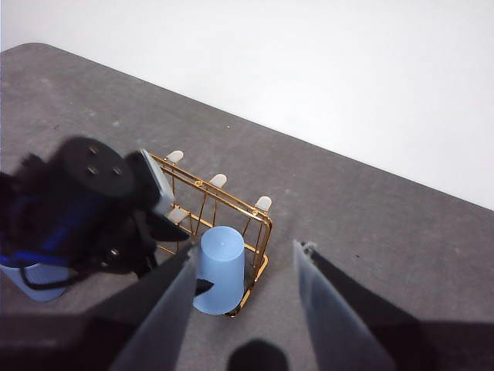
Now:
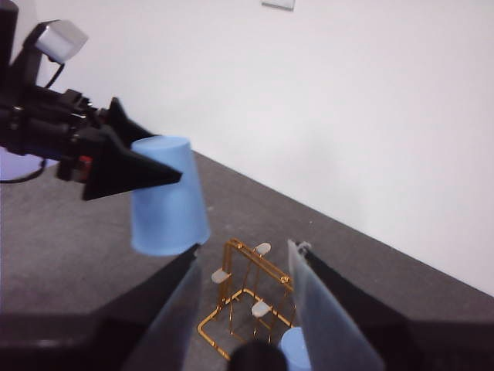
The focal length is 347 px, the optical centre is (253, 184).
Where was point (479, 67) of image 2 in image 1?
out of view
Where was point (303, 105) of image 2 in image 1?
out of view
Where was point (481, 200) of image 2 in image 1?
[386, 85]
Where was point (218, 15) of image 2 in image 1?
out of view
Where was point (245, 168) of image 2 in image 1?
[151, 75]
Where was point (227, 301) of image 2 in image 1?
hidden
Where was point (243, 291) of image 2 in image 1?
hidden
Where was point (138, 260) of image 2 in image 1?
hidden
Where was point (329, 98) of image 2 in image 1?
out of view
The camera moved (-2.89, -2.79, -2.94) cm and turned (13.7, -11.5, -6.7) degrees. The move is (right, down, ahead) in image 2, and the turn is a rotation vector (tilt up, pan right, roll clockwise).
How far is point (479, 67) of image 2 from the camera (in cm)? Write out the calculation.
Same point in image 1: out of view, so can't triangulate
Estimated depth ~ 62.1 cm
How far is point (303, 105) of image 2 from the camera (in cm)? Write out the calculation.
Same point in image 1: out of view, so can't triangulate
Estimated depth ~ 84.2 cm
